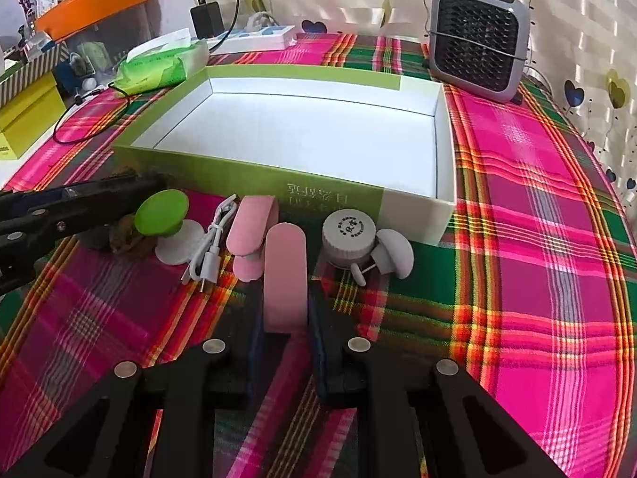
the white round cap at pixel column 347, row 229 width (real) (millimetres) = 26
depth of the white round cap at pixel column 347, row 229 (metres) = 0.141
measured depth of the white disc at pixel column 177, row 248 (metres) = 0.164
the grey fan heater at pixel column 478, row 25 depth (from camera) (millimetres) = 203
